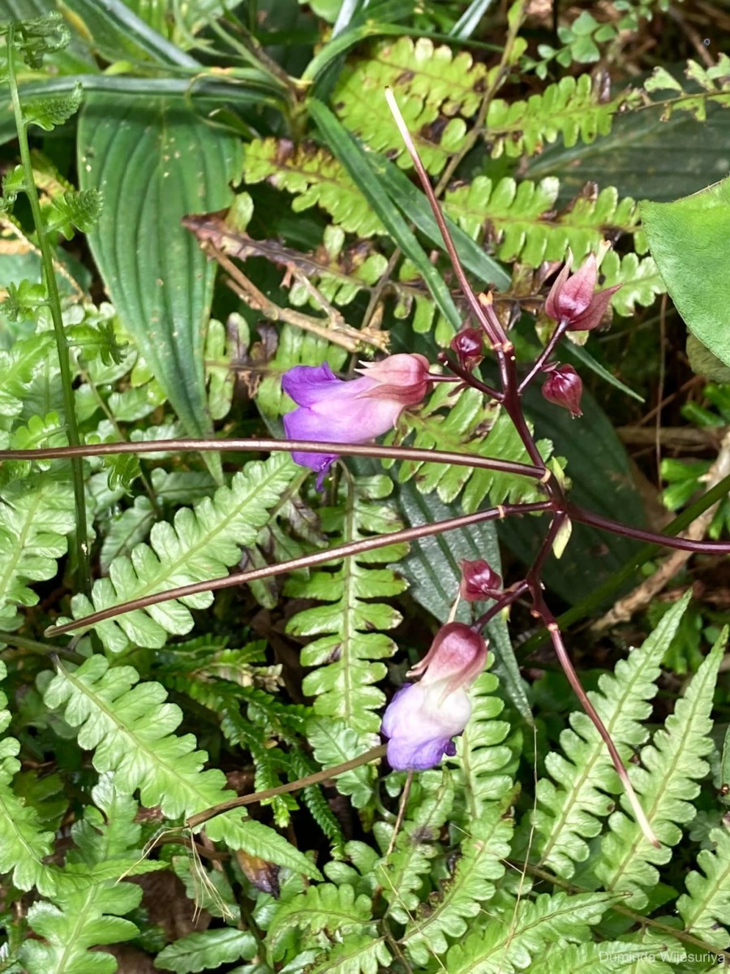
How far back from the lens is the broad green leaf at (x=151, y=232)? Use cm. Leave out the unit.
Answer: 29.3
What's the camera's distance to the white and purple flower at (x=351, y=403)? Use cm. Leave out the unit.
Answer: 22.6
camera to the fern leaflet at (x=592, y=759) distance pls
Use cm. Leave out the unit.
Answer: 24.7
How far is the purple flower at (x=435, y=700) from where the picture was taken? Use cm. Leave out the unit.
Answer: 21.7
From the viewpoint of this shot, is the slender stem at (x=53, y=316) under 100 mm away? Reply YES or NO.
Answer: NO
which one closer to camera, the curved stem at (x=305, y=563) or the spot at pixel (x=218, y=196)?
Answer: curved stem at (x=305, y=563)
